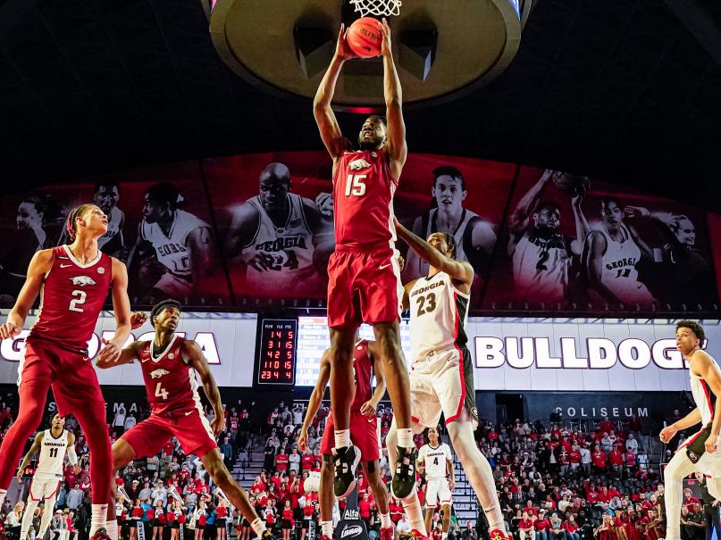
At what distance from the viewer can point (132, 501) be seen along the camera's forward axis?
15.6 metres

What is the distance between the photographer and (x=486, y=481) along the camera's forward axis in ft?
14.5

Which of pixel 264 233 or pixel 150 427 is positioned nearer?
pixel 150 427

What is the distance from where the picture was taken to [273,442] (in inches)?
752

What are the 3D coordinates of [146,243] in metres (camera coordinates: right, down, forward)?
(-7.61, -0.96, 23.42)

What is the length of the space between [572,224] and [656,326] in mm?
4709

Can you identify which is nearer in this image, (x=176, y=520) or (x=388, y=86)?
(x=388, y=86)

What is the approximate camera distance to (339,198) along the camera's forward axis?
4.34 m

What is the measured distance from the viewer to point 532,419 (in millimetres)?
22454

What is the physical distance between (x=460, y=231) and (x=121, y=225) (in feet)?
40.0

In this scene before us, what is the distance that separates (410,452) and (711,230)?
78.3 feet

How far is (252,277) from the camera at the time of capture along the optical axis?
23.2 meters

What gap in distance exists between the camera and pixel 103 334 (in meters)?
22.3

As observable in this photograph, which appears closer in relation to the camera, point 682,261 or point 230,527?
point 230,527

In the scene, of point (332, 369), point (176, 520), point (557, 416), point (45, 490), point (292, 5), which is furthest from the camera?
point (557, 416)

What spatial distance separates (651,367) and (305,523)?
13759mm

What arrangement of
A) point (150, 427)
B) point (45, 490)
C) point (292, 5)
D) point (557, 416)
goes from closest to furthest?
1. point (150, 427)
2. point (292, 5)
3. point (45, 490)
4. point (557, 416)

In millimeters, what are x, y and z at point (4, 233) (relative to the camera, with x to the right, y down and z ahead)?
(-12595, -1298, 23437)

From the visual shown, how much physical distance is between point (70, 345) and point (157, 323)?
1.03 meters

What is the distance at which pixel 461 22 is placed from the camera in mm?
7364

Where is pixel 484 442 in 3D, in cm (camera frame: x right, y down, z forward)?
(395, 548, 2053)

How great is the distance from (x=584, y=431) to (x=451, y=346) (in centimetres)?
1884

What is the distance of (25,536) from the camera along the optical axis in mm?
10252
